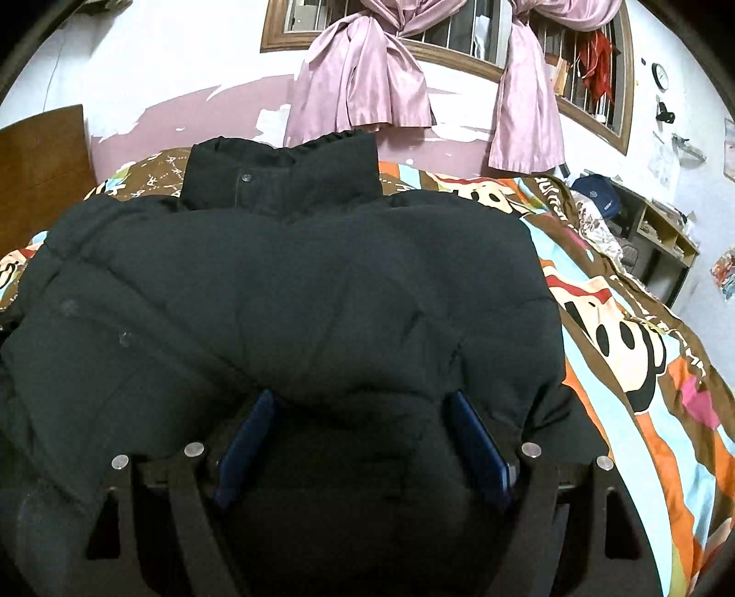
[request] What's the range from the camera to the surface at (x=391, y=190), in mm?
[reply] Roughly 346 mm.
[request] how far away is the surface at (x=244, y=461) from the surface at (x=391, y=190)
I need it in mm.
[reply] I'd say 355 mm.
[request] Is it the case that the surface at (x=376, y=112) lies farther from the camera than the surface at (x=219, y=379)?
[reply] Yes
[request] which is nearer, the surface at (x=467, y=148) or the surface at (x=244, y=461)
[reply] Pretty sure it's the surface at (x=244, y=461).
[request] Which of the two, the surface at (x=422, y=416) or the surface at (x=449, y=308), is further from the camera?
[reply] The surface at (x=449, y=308), by depth.
